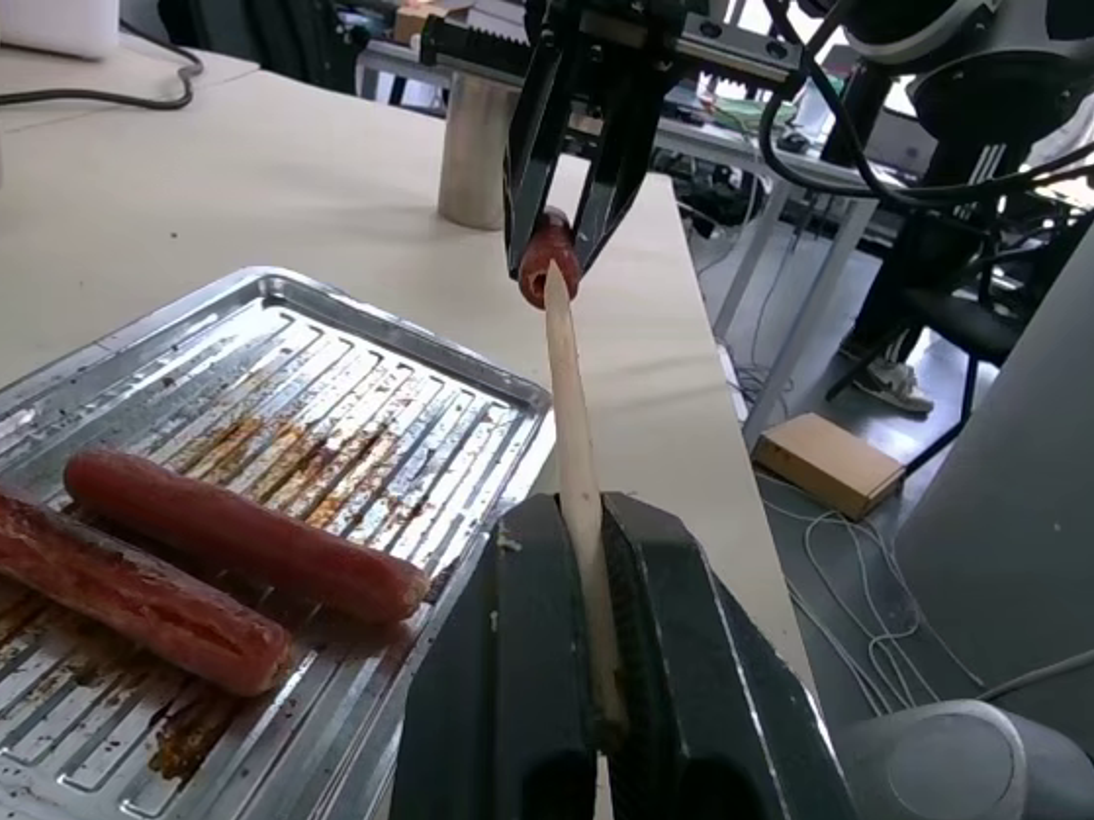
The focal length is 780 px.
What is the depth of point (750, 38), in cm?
20.0
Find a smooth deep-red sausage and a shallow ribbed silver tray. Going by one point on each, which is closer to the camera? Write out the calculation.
Smooth deep-red sausage: at (184, 621), depth ~ 16.3 cm
Shallow ribbed silver tray: at (98, 791), depth ~ 13.9 cm
Comparison: 13.9 < 16.3
Closer: shallow ribbed silver tray
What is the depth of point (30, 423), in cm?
21.1
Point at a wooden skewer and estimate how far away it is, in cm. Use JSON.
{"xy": [576, 470], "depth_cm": 10.3}
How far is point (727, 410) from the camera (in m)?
0.35
